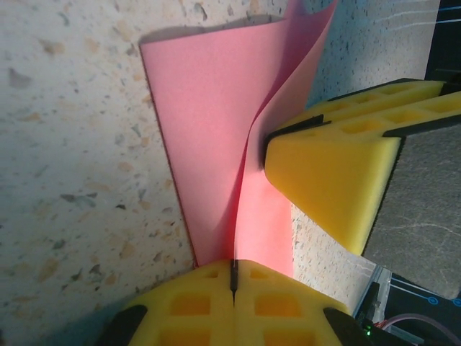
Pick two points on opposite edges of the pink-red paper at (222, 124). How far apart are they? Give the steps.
True span ≈ 7.0 cm
Edge pixels: (200, 265), (238, 28)
Span in the image = √((238 - 200)² + (265 - 28)²) = 240 px
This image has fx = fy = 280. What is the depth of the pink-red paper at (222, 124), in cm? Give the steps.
Depth = focal length · true span / span in the image = 280 · 7.0 / 240 = 8.2 cm
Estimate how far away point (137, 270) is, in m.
0.068
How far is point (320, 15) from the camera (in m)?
0.114
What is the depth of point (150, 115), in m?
0.063
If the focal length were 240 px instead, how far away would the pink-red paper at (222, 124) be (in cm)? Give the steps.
Depth = focal length · true span / span in the image = 240 · 7.0 / 240 = 7.0 cm
